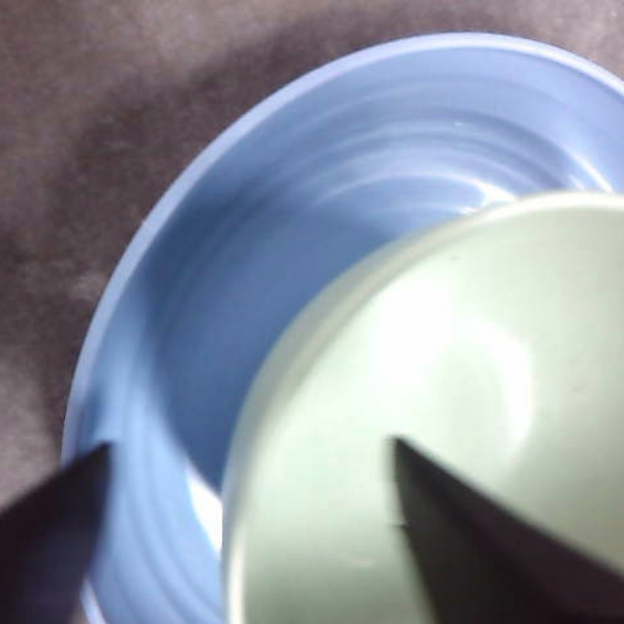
wrist frame vert delta from the gripper axis to the plate at pixel <258, 234> = 3.8 centimeters up
the plate at pixel <258, 234> z distance from camera = 14.5 centimeters
remaining stroke from the jaw tips to the bowl at pixel <479, 416> = 4.4 centimeters
side shift to align with the bowl at pixel <479, 416> = 6.4 centimeters right
